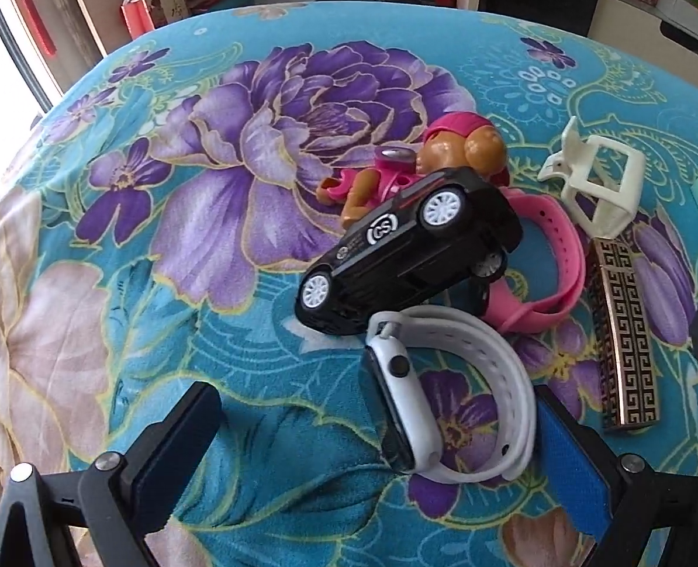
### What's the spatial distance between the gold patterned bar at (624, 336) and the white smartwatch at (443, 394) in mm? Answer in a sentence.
That's roughly 74 mm.

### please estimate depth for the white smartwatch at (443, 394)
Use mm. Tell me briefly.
Approximately 113 mm.

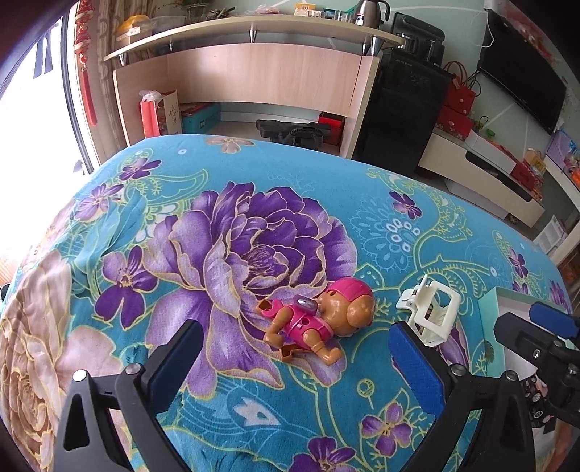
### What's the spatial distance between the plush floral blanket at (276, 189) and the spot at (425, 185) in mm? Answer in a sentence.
That's roughly 234 mm.

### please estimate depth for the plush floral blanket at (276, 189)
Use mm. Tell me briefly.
Approximately 240 mm.

